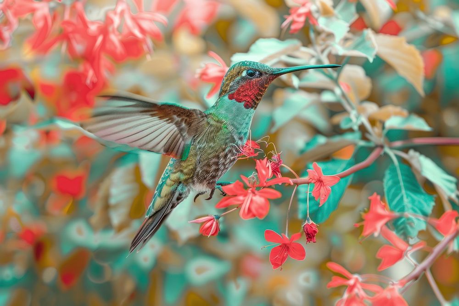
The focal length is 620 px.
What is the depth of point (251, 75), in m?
0.238
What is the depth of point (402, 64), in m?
0.323
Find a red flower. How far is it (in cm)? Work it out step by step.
Pixel: (253, 195)
Edge pixels: (217, 208), (288, 177)
Span in pixels = sqrt((288 - 217)^2 + (208 - 177)^2) = 77 px
Actual span: about 2.9 cm
Distance = focal length * actual span / span in pixels = 620 * 2.9 / 77 = 23.4 cm
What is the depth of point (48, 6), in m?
0.329
